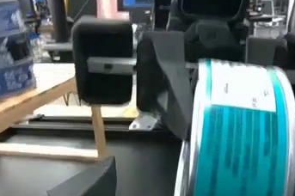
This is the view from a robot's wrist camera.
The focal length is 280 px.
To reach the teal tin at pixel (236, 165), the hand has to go right.
